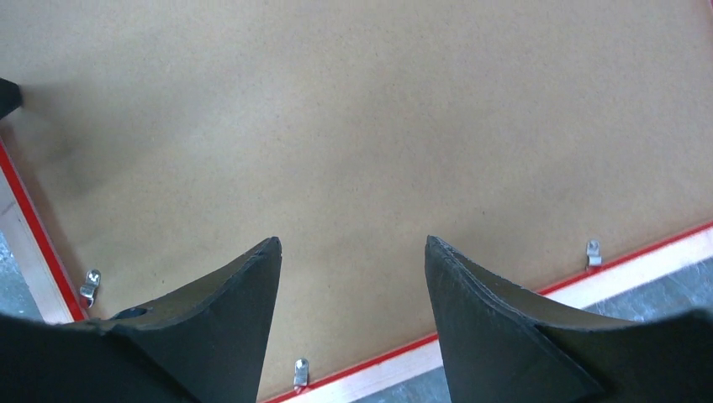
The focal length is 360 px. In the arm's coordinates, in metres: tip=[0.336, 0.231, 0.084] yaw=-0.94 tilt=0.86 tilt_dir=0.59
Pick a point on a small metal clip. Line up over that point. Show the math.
Small metal clip: at (90, 285)
Going straight down, the gripper lands at: (348, 228)
Error right in the image ≈ -0.153 m
Error up in the image ≈ -0.033 m
Image right, in the arm's axes = (cos(yaw), sin(yaw)) = (cos(-0.94), sin(-0.94)) = (0.590, -0.808)
Image up, in the arm's axes = (-sin(yaw), cos(yaw)) = (0.808, 0.590)
Move = error right × image right + error up × image up = -0.153 × (0.590, -0.808) + (-0.033) × (0.808, 0.590) = (-0.117, 0.104) m
Target = tip + move = (0.336, 0.231) + (-0.117, 0.104) = (0.219, 0.335) m
Distance to move = √((-0.117)² + 0.104²) = 0.157 m
Lined up before moving (within 0.02 m)? 0.157 ≥ 0.02, so no
